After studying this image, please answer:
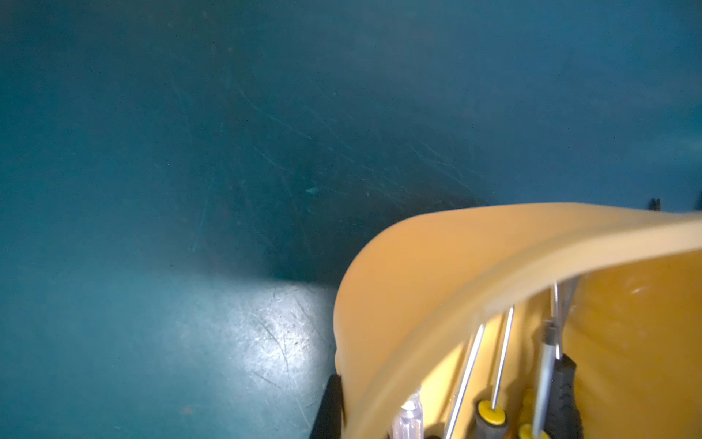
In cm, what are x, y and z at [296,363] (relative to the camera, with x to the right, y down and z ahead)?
(-2.9, 7.3, 13.5)

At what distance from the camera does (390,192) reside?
0.405 ft

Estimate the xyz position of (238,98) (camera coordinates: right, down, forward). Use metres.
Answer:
(-0.046, -0.047, 0.101)

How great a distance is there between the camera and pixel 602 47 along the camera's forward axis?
0.424 feet

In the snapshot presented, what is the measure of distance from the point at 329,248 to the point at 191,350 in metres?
0.082

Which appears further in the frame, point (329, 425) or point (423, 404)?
point (423, 404)

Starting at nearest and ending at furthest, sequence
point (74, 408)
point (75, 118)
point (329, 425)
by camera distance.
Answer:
point (329, 425) < point (75, 118) < point (74, 408)

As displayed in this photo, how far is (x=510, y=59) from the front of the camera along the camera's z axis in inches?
4.75

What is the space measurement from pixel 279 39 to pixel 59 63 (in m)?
0.077

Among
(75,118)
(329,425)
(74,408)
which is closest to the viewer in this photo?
(329,425)

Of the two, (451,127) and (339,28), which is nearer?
(339,28)

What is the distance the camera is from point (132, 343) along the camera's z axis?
0.114 m

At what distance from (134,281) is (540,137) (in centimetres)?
21.3

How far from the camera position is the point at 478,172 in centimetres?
13.1

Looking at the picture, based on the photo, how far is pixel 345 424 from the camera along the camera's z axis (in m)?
0.068

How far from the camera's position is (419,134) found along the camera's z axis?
12.0 centimetres

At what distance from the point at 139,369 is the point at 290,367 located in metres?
0.071

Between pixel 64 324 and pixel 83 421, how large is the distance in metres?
0.050

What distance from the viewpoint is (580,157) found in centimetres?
14.3

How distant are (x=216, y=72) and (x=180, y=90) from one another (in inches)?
0.60

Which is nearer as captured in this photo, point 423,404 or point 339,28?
point 339,28

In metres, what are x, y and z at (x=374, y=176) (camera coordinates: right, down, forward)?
(0.012, -0.021, 0.120)

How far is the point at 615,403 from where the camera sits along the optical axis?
121mm
